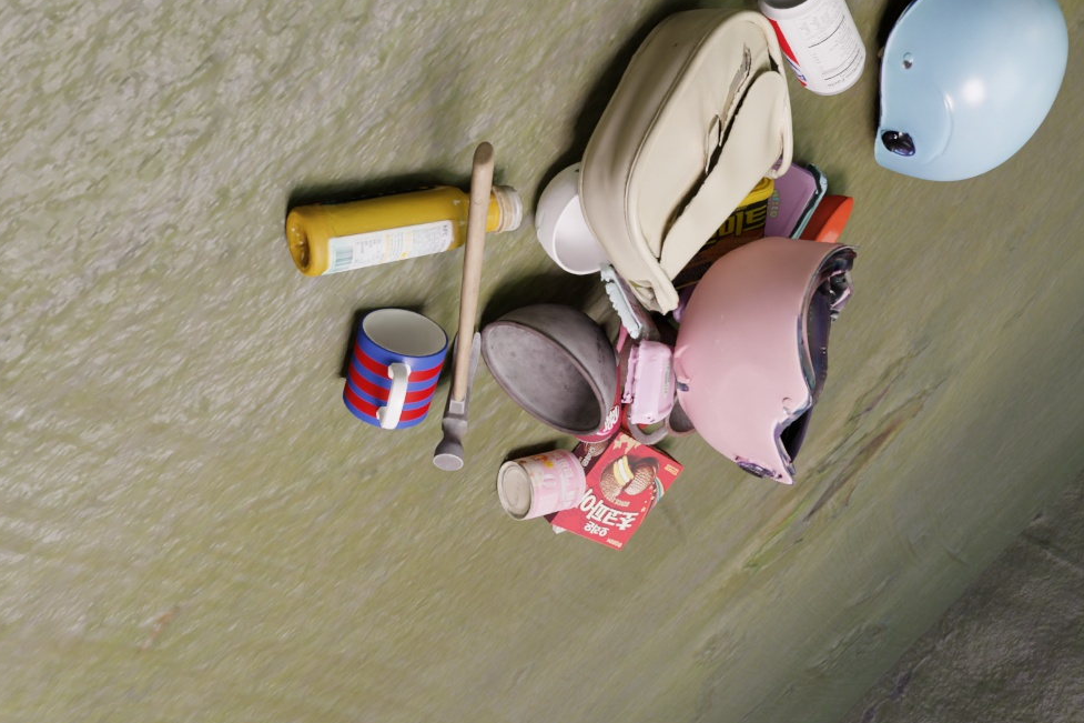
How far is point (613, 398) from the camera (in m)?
1.049
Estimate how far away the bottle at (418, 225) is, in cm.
80.7
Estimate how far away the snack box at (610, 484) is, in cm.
123.0
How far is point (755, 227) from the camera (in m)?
1.085
